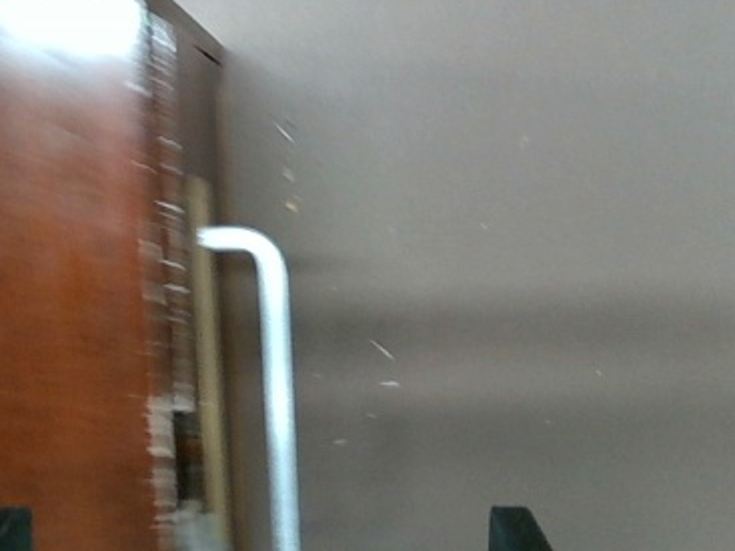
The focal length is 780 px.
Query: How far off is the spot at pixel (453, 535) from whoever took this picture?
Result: 19.9 inches
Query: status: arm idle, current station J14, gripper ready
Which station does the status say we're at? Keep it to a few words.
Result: Station J14
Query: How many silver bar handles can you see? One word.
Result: One
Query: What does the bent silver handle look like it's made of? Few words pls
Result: Metal, by the look of it
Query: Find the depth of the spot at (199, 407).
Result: 12.0 inches
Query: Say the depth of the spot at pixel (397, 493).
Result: 19.6 inches
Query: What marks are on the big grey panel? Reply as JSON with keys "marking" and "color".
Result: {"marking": "scattered small scratches and chips", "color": "whitish"}
